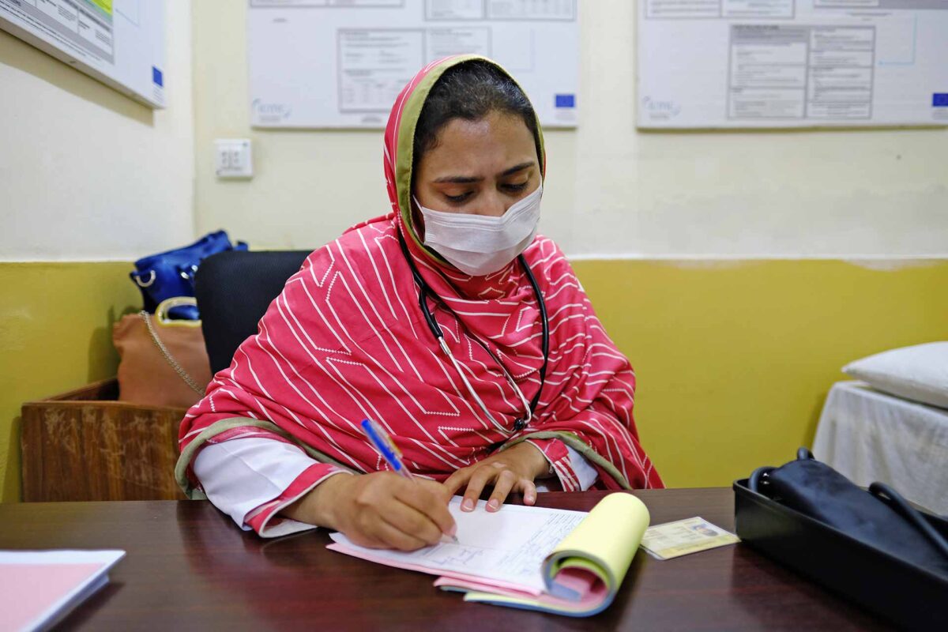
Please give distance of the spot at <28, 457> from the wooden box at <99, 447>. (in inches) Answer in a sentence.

A string stretched from the spot at <28, 457> to the wooden box at <99, 447> would measure 4.4 in.

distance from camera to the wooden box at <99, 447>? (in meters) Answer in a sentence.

The camera is separated from the wooden box at <99, 447> by 1.285 m.

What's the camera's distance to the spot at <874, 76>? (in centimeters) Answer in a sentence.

The depth of the spot at <874, 76> is 182.7 cm.

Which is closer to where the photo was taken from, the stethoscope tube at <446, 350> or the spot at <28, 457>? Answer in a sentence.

Of the spot at <28, 457> and the stethoscope tube at <446, 350>, the one nearer the lens is the stethoscope tube at <446, 350>.

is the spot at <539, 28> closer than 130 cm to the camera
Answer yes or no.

No

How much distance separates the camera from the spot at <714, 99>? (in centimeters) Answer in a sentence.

The camera is separated from the spot at <714, 99> by 183.0 cm.

